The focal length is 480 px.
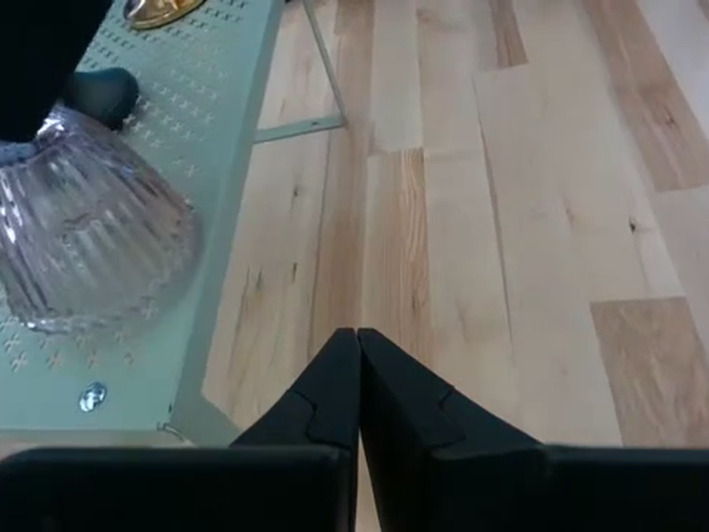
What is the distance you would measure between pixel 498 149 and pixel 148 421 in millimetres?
316

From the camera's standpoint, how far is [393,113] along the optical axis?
1.377 feet

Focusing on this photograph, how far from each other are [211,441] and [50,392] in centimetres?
5.5

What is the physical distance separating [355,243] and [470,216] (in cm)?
8.2

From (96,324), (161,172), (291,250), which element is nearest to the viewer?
(96,324)

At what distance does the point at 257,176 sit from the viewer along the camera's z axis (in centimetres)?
41.7

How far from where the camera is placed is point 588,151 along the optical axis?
1.129 feet

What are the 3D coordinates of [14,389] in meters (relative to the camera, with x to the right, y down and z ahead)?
(-0.112, 0.041, 0.147)

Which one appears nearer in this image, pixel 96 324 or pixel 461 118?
pixel 96 324

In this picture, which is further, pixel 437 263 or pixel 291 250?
pixel 291 250

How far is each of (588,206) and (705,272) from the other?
0.240ft

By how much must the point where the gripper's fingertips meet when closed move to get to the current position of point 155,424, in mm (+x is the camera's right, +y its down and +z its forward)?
(-56, 24, 18)

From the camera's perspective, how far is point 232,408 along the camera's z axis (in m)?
0.295

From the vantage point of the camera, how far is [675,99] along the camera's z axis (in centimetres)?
35.2

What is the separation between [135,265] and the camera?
0.145 metres

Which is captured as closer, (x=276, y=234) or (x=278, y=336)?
(x=278, y=336)

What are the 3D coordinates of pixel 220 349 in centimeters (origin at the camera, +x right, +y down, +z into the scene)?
(-9.2, 5.7, 32.2)

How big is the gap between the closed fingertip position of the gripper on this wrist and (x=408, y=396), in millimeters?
37

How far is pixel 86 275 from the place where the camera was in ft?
0.453

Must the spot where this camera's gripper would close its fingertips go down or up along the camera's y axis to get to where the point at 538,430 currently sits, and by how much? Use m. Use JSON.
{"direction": "down", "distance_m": 0.063}

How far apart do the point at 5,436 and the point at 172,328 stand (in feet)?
0.214

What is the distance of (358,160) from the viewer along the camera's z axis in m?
0.396

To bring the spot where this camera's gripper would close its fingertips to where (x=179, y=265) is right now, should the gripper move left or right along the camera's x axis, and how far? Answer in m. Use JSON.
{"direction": "left", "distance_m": 0.060}

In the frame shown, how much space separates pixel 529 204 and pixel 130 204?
0.869ft

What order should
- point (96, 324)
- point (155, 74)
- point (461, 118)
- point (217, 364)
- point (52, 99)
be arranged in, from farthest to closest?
point (461, 118) > point (217, 364) > point (155, 74) > point (96, 324) > point (52, 99)

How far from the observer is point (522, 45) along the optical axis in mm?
427

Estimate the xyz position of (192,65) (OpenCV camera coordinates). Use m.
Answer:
(-0.084, -0.103, 0.241)
